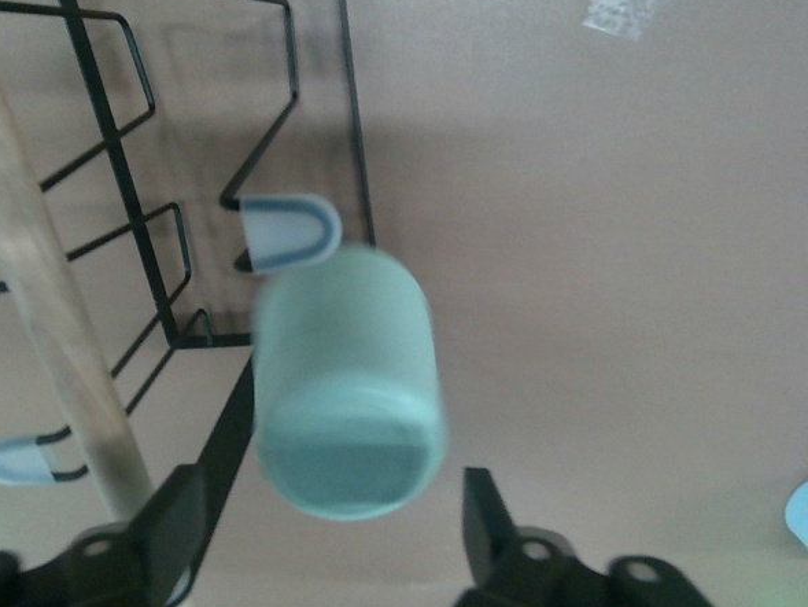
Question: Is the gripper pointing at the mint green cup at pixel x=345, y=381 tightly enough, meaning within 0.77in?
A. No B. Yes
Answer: A

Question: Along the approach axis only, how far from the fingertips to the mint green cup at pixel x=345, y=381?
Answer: 0.7cm

